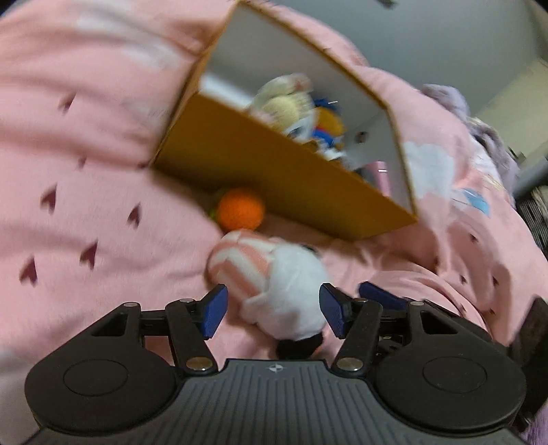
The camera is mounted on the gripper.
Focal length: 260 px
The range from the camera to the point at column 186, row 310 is 9.1 cm.
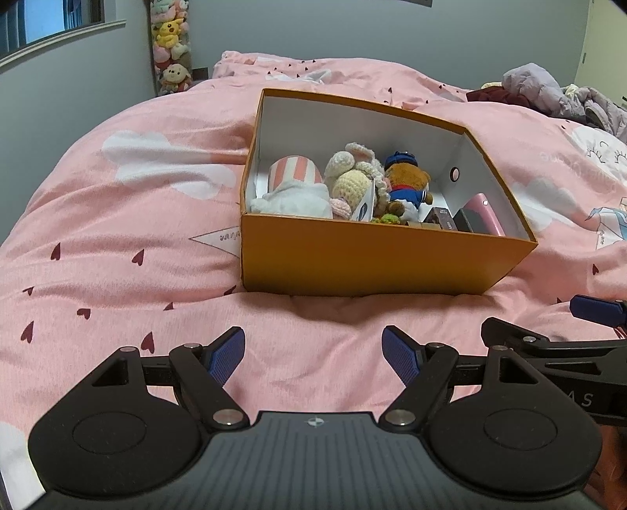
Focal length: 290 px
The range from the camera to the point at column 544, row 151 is 31.6 cm.
